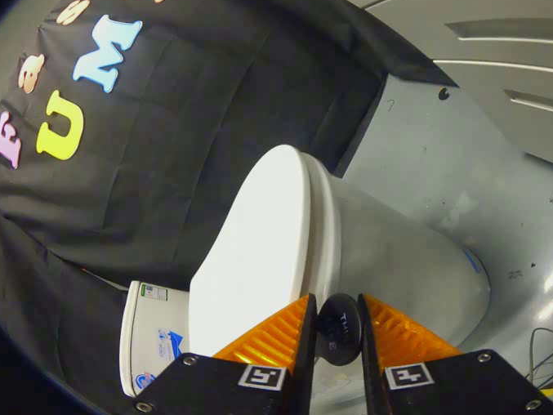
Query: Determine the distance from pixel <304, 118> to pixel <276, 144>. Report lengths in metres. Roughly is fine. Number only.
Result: 0.17
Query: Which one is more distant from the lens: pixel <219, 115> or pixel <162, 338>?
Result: pixel <219, 115>
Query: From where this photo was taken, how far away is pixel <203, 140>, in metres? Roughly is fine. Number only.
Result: 1.00
